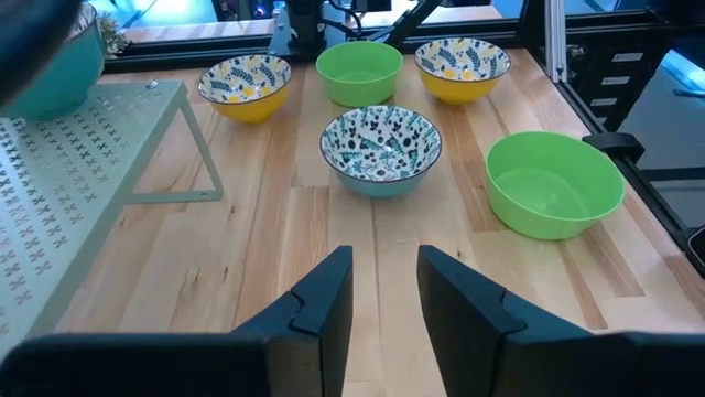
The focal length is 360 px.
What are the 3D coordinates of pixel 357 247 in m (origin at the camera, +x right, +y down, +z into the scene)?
(0.002, 0.043, 0.339)

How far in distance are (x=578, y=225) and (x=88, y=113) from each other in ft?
1.320

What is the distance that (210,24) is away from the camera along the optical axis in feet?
2.282

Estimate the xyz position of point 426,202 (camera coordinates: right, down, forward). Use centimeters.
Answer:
(7.5, 0.0, 37.3)

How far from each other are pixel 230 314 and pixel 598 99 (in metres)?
0.714

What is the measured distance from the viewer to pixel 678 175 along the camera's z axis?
1.588m

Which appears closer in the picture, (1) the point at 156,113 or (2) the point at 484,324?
(2) the point at 484,324

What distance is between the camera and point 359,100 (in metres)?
0.481

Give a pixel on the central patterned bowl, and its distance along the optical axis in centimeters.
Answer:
(380,149), 40.8 centimeters

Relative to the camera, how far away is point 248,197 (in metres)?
0.391

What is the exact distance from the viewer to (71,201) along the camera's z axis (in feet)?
0.679

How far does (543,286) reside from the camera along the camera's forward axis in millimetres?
303

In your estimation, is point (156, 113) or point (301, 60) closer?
point (156, 113)

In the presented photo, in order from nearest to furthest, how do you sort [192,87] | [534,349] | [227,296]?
[534,349], [227,296], [192,87]

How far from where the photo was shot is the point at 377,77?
530 millimetres

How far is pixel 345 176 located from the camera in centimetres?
33.3

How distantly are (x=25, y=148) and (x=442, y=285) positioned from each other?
0.980ft

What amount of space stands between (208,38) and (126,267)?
48.2cm
